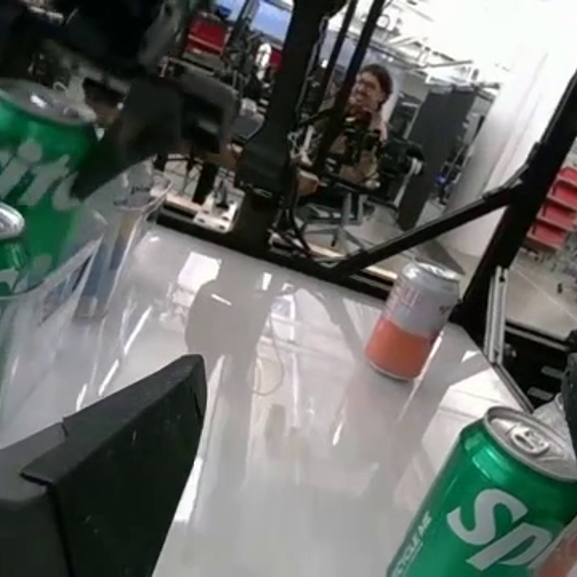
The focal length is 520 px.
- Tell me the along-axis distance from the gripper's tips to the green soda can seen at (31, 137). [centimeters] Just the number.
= 19.0
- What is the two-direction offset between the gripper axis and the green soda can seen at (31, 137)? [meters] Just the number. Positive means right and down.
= [-0.175, -0.040]
